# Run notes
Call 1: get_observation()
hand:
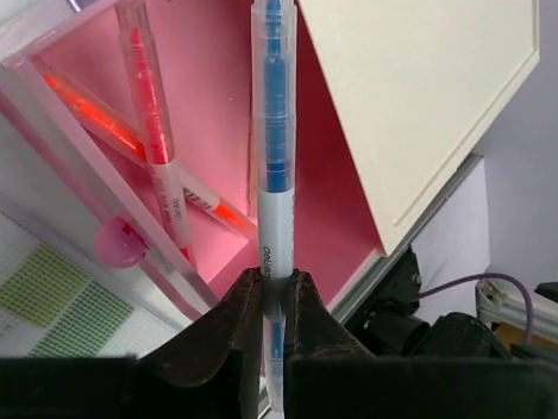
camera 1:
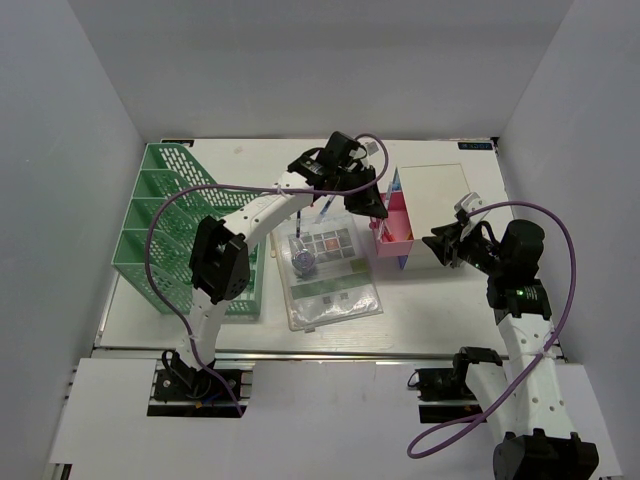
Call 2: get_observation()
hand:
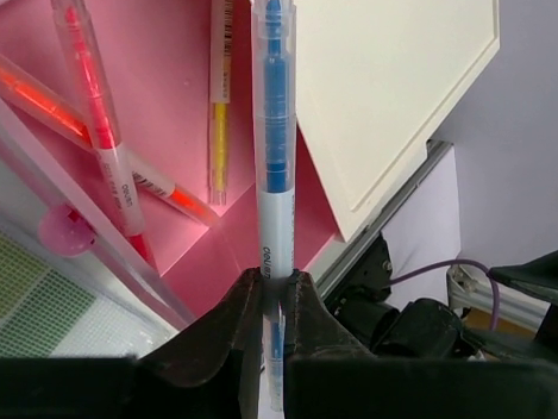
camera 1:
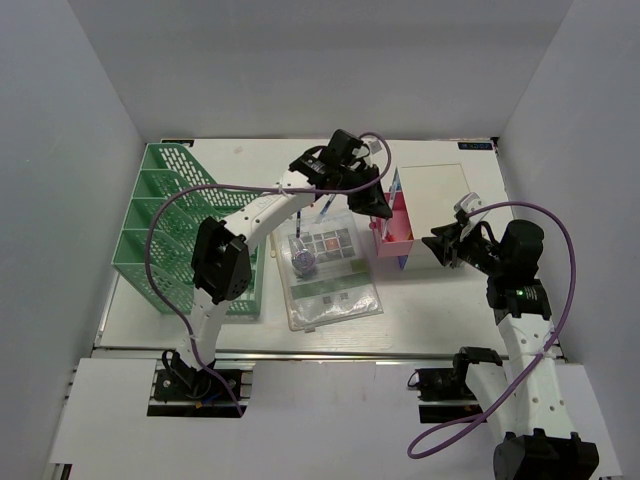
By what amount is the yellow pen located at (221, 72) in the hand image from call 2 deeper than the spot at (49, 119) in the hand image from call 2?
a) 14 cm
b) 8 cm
b

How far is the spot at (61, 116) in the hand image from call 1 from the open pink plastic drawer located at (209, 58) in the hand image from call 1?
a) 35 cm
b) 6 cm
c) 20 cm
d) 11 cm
d

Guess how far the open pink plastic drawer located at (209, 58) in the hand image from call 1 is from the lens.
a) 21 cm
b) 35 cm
a

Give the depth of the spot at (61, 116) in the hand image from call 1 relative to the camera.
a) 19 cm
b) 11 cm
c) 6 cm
b

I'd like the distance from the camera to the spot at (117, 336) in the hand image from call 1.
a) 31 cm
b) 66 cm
a

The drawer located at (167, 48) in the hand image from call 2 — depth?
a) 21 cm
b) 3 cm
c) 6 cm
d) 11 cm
a

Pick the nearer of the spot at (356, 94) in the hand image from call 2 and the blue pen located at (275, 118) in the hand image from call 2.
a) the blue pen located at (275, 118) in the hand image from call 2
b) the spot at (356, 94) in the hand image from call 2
a

